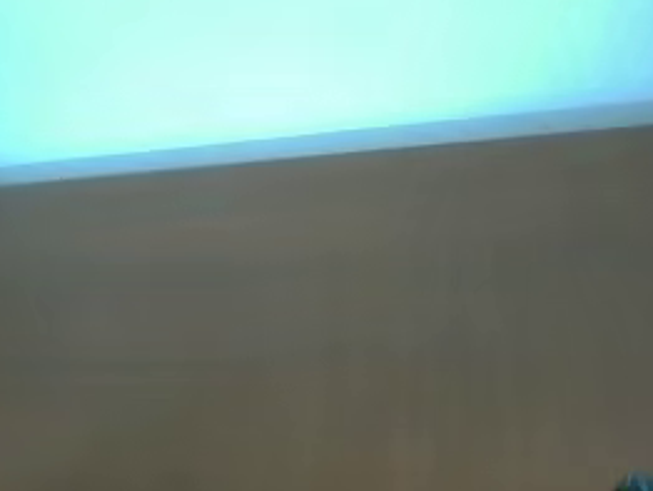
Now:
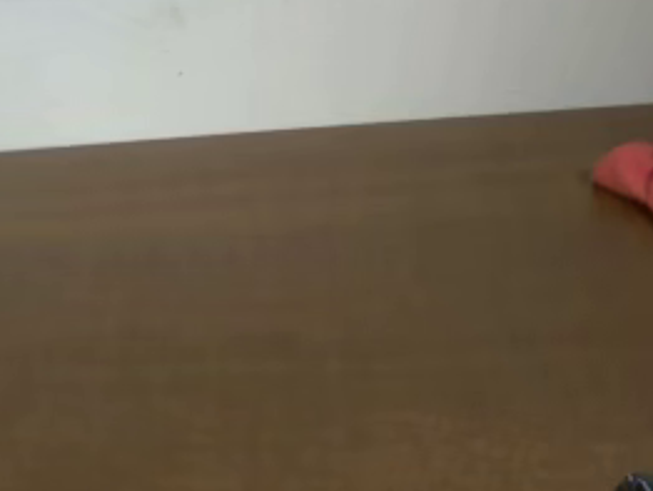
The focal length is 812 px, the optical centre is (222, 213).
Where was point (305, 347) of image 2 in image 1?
[478, 359]
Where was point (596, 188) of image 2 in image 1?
out of view
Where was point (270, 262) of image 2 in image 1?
[443, 278]
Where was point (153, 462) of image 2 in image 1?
[359, 455]
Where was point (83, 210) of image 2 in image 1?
[274, 224]
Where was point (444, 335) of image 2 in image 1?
[601, 351]
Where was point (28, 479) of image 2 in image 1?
[262, 465]
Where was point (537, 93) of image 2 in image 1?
out of view
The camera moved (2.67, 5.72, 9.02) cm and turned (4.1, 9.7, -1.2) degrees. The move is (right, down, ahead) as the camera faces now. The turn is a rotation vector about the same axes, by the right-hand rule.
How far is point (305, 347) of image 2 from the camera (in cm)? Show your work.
Match in image 1: (478, 359)
Lens distortion: small
With the camera's turn undone = (478, 359) rotated by (-4.1, -9.7, 1.2) degrees = (332, 417)
Shift in y = 417 − 347 = 70 px
Pixels from centre = 417 − 213 = 204 px
Depth = (focal length × move down − pixels from centre × move ahead) / shift = (812 × 5.72 − 204 × 9.02) / 70 = (4644.64 − 1840.08) / 70 = 2804.56 / 70 = 40.1 cm
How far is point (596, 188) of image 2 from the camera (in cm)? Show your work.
Match in image 1: out of view, so can't triangulate
Depth ≈ 50.7 cm
